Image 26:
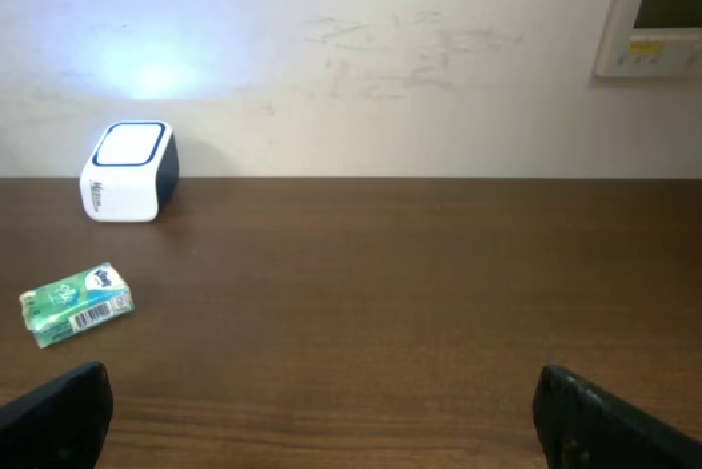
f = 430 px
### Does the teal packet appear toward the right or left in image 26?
left

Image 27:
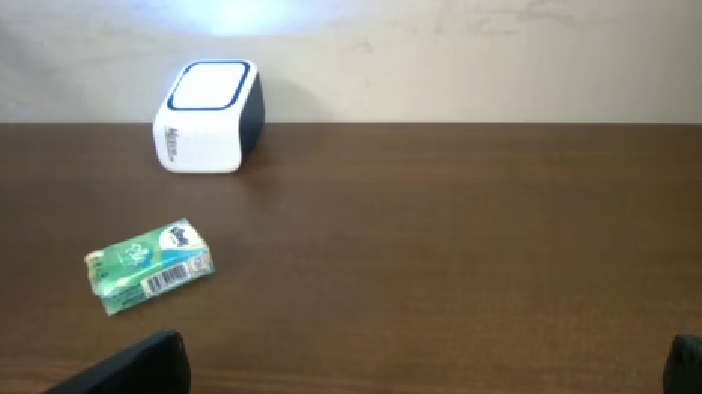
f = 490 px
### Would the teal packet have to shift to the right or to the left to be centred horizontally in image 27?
right

